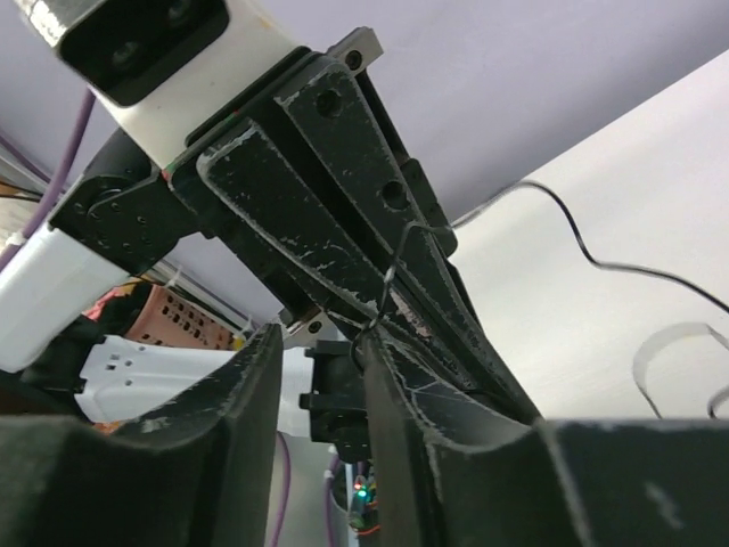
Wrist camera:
Of the two, point 419,108 and point 418,198, the one nearest the camera is point 418,198.
The camera sees point 10,207 at a depth of 57.6 centimetres.
Between point 279,271 and point 393,25, the lens is nearest to point 279,271.
By my estimate, point 496,486 is 4.0 centimetres from the camera.
The depth of point 612,59 is 58.0 centimetres.
Point 419,108 and point 418,198 are 45.1 centimetres apart.
